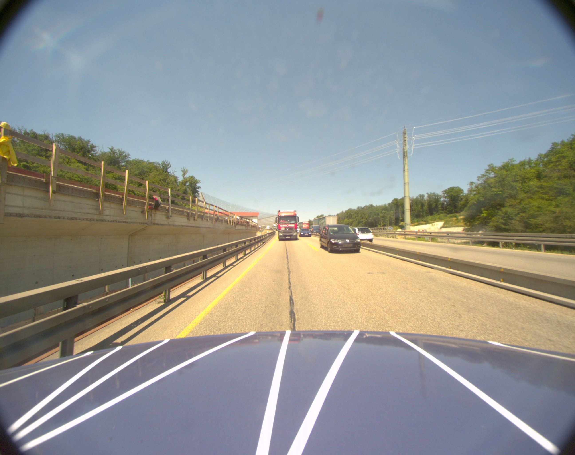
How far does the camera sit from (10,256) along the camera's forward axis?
6069 mm

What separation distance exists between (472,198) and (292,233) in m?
67.9

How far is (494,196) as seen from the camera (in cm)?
5160

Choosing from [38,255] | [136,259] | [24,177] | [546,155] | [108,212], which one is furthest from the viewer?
[546,155]

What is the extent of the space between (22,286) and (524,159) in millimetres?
84232

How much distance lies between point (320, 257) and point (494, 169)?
228ft

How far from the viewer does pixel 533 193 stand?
48115 millimetres

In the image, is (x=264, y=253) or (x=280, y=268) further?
(x=264, y=253)

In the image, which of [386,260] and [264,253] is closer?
[386,260]

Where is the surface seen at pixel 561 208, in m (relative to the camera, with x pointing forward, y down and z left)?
(31.83, -3.41, -43.00)

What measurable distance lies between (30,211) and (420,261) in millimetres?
12467

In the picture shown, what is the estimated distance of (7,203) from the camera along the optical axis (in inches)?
207

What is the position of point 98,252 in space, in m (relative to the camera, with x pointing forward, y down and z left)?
(8.87, 0.99, 8.36)

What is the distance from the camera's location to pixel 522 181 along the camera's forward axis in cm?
4587

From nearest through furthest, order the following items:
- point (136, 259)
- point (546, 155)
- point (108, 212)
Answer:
point (108, 212) < point (136, 259) < point (546, 155)

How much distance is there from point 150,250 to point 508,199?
7004cm

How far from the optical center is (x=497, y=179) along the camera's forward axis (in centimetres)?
5326

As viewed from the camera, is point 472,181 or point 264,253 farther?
point 472,181

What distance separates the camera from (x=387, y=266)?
26.5ft

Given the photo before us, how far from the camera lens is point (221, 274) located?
25.3 ft

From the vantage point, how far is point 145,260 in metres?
11.9

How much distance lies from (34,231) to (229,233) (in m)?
24.0

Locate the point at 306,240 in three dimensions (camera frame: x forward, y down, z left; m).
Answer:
(25.79, 1.33, -2.33)
